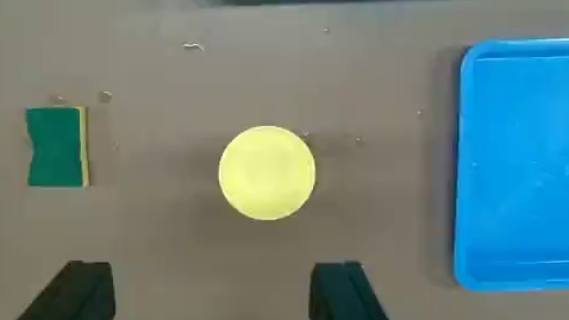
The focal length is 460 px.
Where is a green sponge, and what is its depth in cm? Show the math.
Pixel: (55, 127)
Edge pixels: (56, 107), (58, 186)
Size in pixels = √((58 - 56)² + (186 - 107)²) = 79 px
Real size ≈ 10.5 cm
Depth = focal length · real size / size in pixels = 460 · 10.5 / 79 = 61.1 cm
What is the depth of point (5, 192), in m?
0.61
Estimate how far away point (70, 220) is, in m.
0.62
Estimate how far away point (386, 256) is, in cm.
63.7
